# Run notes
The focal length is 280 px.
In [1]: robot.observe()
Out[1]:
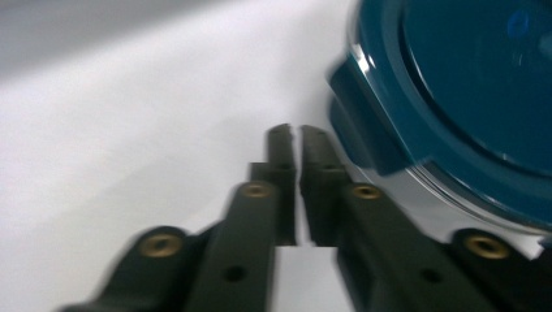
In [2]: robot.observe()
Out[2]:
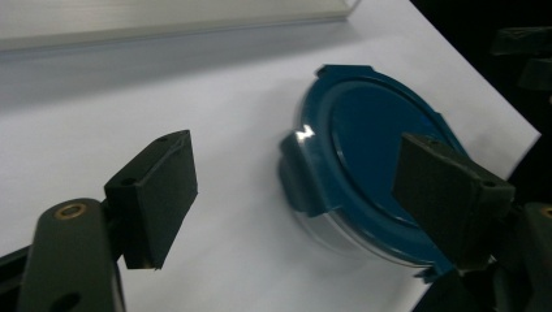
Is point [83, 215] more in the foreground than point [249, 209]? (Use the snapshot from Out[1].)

No.

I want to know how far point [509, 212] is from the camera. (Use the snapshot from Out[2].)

Somewhere near 0.074 m.

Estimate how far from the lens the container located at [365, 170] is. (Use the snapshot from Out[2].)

It's about 0.167 m away.

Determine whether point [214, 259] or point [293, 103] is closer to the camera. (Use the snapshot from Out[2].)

point [214, 259]

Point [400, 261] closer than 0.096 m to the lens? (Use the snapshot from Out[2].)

No.

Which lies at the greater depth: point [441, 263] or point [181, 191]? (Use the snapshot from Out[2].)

It would be point [441, 263].

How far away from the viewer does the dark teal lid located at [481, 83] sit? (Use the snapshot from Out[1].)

0.114 m or so.

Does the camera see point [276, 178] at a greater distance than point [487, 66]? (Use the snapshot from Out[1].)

No.

